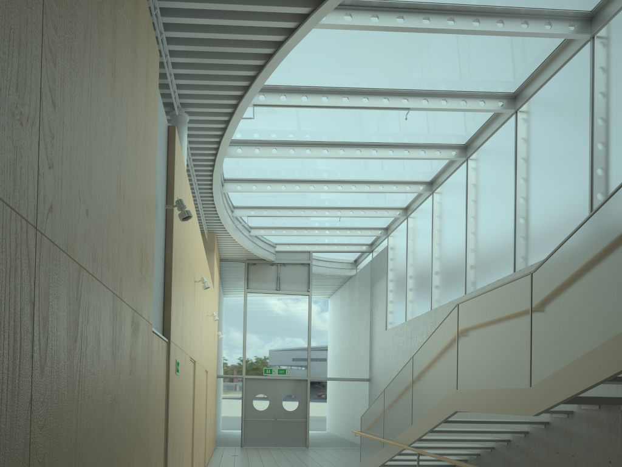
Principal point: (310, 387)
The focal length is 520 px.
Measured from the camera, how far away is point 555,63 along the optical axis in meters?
6.83

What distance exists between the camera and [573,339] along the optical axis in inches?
154

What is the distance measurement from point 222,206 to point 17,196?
9.66 metres

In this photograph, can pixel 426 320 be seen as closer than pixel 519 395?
No

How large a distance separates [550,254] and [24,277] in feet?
12.9

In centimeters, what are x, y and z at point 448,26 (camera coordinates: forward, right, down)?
(589, 157, -412)

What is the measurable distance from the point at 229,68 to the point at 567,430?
593cm

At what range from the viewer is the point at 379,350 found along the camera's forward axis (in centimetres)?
1509

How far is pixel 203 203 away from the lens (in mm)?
10627

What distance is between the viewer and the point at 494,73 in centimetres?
720

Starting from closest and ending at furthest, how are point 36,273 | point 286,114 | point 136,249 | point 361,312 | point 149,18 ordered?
1. point 36,273
2. point 136,249
3. point 149,18
4. point 286,114
5. point 361,312

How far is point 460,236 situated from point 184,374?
20.4 feet

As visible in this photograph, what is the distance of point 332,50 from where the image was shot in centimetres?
650

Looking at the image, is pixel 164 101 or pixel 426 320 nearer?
pixel 164 101

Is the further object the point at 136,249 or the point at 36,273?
the point at 136,249

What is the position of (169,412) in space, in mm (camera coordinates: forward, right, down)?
(4972, -1361, 235)

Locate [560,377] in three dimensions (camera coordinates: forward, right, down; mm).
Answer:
(4027, 1946, -84)

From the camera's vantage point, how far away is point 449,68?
23.0 ft

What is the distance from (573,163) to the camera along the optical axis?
6.45m

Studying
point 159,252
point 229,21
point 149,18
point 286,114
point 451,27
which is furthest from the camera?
point 286,114

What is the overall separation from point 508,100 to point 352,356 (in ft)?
30.0

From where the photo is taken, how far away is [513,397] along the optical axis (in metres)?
4.70

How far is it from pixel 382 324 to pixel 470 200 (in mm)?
5705
